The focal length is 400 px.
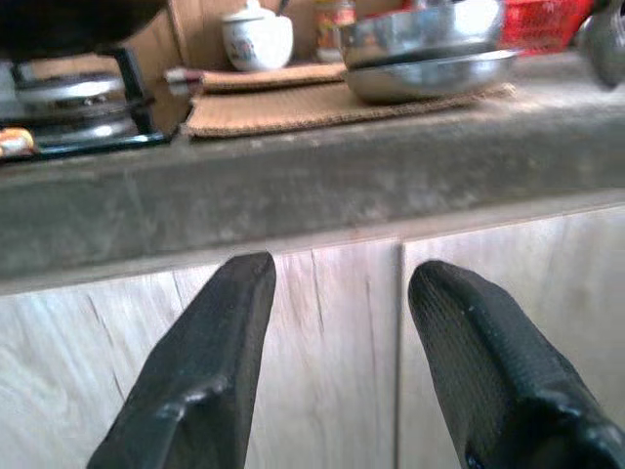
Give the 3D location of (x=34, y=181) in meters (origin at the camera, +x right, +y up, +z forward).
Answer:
(-0.192, 0.037, 0.270)

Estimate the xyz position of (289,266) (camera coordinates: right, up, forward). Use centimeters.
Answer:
(-2.1, -2.6, 33.0)

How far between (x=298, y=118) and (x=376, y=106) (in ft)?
0.221

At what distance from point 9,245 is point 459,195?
34.4 centimetres

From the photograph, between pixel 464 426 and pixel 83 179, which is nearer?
pixel 464 426

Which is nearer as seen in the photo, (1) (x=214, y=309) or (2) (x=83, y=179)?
(1) (x=214, y=309)

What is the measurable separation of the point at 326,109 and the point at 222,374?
1.033 feet

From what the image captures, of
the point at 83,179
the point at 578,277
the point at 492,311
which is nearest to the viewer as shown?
the point at 492,311

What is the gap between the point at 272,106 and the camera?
0.380 metres

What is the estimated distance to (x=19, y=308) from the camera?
1.043ft

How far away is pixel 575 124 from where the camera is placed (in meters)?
0.303

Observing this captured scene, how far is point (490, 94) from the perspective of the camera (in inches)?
12.53

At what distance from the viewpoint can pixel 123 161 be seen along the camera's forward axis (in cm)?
28.7

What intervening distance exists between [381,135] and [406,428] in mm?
344

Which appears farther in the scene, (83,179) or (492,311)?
(83,179)

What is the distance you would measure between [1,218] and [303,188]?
213mm

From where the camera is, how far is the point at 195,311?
71mm

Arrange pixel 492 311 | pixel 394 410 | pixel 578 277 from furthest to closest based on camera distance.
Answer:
pixel 394 410, pixel 578 277, pixel 492 311

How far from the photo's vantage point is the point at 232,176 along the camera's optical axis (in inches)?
11.19

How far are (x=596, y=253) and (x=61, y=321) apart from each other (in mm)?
482

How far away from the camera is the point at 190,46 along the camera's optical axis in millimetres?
716

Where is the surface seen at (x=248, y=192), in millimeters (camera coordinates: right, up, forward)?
(-49, 31, 292)

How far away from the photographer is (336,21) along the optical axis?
0.651m
